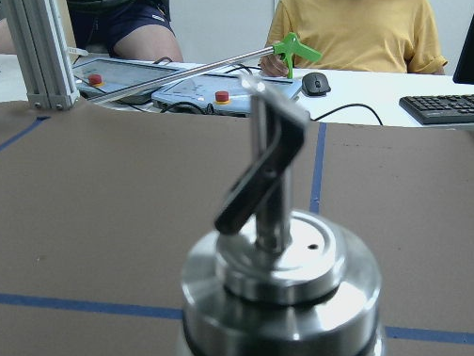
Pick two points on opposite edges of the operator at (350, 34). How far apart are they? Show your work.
Actual size ≈ 54.3 cm
Edges: (268, 34), (437, 34)
Apparent size = 437 - 268 = 169 px
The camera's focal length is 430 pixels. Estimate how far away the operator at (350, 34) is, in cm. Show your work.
Distance from the camera = focal length * actual size / apparent size = 430 * 54.3 / 169 = 138.2 cm
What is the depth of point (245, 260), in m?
0.10
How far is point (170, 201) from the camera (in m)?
0.45
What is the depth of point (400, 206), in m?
0.45
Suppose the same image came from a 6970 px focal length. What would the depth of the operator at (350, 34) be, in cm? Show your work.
Distance from the camera = focal length * actual size / apparent size = 6970 * 54.3 / 169 = 2239.5 cm
